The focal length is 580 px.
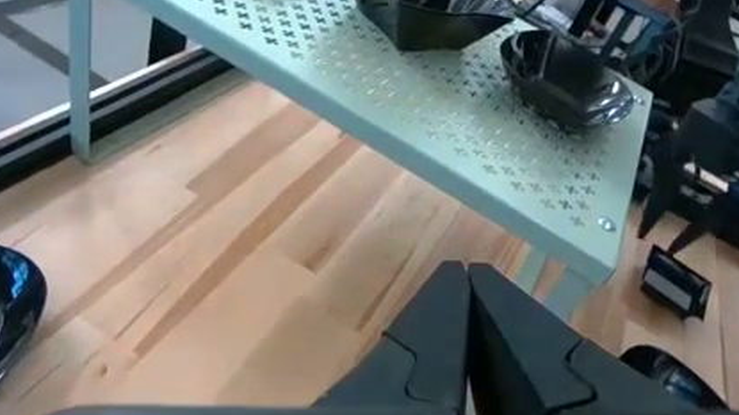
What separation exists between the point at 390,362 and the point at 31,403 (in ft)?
0.95

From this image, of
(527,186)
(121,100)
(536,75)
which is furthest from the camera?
(121,100)

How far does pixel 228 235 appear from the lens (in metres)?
0.40

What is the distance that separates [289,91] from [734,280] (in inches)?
19.95

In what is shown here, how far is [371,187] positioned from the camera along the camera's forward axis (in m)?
0.48

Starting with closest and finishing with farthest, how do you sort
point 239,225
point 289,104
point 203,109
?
point 239,225
point 203,109
point 289,104

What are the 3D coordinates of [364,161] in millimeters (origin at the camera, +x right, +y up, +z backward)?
(-4, 41, -507)

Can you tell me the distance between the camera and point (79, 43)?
0.35m

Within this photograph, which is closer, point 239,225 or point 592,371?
point 592,371

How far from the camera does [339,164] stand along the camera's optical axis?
49.2 cm

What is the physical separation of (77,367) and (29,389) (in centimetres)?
2.2

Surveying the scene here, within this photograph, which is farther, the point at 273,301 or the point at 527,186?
the point at 273,301

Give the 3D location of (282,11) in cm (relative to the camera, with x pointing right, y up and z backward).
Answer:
(-4.9, 11.2, -33.2)

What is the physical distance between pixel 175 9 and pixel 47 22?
2033 millimetres

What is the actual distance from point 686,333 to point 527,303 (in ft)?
1.54

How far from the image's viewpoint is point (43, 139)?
0.39m

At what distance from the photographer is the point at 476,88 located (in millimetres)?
335

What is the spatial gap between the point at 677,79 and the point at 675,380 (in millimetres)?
290

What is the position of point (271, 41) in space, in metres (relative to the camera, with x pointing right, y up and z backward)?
(-0.050, 0.086, -0.302)

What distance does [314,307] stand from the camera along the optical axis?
1.252 ft

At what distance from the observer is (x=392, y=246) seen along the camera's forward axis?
1.452 feet

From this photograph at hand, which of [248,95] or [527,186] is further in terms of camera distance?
[248,95]

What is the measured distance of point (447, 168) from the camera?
0.27m
